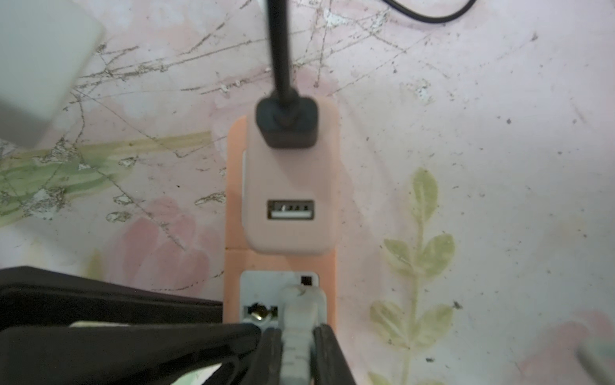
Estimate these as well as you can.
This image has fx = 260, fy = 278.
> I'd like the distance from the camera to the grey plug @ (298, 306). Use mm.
I'd estimate 103 millimeters.
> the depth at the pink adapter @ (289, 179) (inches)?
Roughly 2.7 inches from the viewpoint.
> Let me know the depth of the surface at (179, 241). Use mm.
146 millimeters or so.
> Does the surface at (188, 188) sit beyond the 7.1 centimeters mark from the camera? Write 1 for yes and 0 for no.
1
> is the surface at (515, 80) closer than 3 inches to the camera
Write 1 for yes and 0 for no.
0
